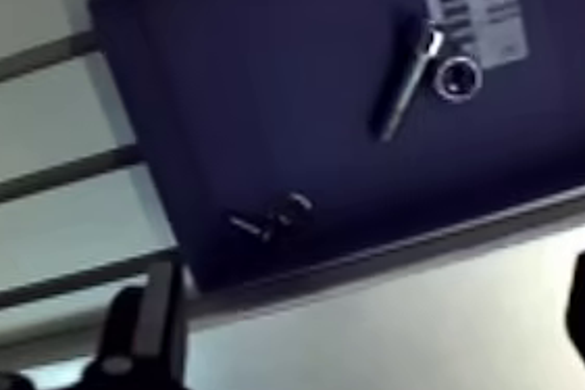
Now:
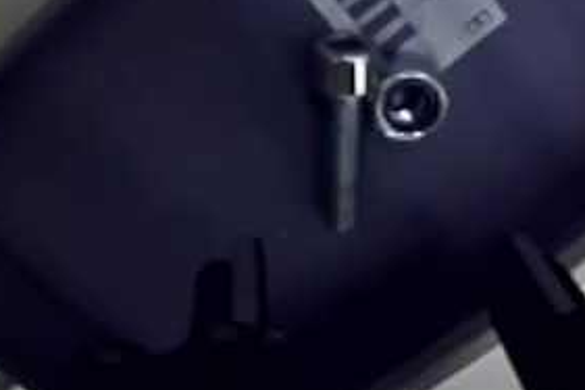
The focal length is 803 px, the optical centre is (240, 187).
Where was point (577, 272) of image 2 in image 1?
[506, 240]
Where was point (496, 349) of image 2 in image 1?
[436, 272]
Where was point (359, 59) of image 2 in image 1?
[439, 35]
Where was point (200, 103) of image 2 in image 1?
[335, 26]
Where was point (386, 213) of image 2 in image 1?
[408, 145]
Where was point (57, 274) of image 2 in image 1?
[187, 98]
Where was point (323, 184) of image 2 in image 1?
[383, 108]
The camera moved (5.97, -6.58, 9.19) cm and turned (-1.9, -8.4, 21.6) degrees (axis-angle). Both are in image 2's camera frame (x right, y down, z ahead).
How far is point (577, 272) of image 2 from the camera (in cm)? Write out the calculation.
Same point in image 1: (506, 240)
Lens distortion: too large to triangulate
Estimated depth ≈ 22.1 cm
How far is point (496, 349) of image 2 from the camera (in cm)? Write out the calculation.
Same point in image 1: (436, 272)
Lens distortion: too large to triangulate
Estimated depth ≈ 23.0 cm
